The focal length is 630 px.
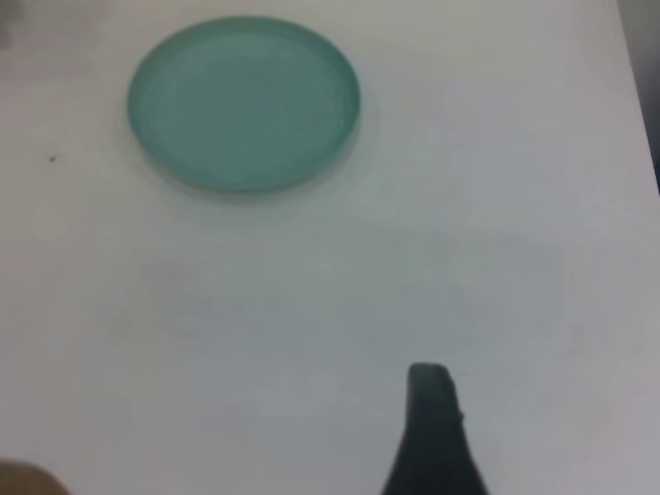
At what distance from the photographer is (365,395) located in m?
0.437

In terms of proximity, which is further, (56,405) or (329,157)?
(329,157)

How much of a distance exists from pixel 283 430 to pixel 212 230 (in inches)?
6.71

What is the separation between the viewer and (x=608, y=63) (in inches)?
24.00

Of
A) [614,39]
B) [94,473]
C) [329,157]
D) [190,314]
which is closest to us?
[94,473]

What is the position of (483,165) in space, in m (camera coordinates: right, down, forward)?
(0.137, -0.075, 0.542)

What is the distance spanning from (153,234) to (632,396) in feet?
1.227

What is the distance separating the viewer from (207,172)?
52.6cm

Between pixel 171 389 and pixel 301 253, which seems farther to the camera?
pixel 301 253

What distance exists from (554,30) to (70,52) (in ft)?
1.547

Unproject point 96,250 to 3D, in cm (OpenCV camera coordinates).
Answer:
(-17.7, -0.2, 49.2)

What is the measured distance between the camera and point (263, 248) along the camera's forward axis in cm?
49.6

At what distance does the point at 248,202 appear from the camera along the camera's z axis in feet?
1.698

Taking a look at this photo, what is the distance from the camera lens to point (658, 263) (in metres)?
0.498

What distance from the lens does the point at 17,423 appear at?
42.3 centimetres

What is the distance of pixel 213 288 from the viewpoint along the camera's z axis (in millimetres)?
477

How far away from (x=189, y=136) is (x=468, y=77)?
26.6 centimetres

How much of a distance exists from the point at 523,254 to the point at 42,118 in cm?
42.6

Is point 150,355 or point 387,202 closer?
point 150,355

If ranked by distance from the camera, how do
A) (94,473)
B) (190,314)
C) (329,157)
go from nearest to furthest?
(94,473)
(190,314)
(329,157)

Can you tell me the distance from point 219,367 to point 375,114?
0.270 m

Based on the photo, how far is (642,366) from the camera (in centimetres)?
45.4

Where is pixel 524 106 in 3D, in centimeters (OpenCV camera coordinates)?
(18.3, -13.4, 57.8)
